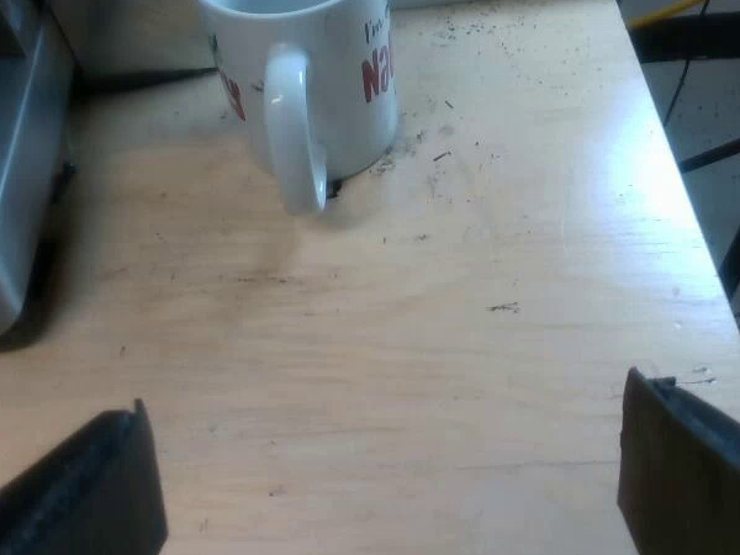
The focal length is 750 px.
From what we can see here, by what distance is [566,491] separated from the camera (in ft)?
0.889

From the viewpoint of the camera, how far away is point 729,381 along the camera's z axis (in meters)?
0.290

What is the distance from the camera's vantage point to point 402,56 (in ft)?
1.381

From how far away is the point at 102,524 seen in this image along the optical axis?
0.271 feet

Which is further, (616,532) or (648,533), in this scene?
(616,532)

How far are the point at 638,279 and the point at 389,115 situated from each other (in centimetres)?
13.9

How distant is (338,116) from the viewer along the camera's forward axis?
0.337m

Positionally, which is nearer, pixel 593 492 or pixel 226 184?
pixel 593 492

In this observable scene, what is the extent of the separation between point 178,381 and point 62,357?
0.055 metres

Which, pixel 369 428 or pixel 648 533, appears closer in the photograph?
pixel 648 533

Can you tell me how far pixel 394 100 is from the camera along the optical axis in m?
0.370

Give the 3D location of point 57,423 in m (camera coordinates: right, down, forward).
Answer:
(-0.127, 0.060, 0.309)

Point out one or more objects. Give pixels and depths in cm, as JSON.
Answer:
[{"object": "machine", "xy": [9, 172], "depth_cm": 32.3}, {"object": "white mug", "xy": [311, 79], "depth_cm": 31.6}]

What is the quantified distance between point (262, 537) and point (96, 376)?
0.104 meters

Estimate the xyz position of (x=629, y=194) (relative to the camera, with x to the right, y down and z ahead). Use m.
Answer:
(0.120, -0.038, 0.349)

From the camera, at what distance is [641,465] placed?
99 millimetres

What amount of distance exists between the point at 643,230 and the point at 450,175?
92 mm

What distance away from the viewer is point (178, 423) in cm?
30.4
